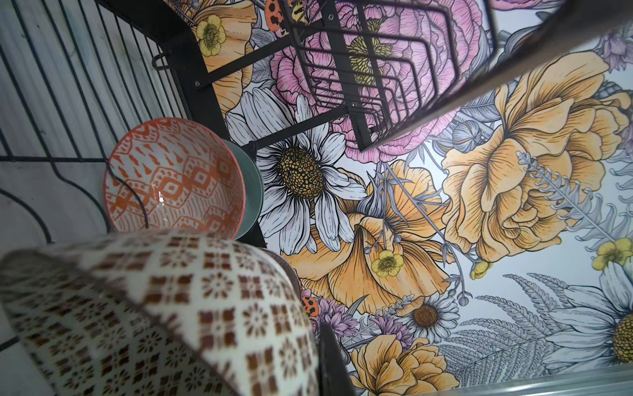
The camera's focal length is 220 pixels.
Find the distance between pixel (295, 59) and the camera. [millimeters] 404
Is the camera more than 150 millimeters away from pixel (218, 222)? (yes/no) yes
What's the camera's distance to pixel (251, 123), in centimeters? 43.8
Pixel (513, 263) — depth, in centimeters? 44.5
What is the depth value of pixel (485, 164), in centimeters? 41.1
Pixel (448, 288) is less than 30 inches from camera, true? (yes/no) yes
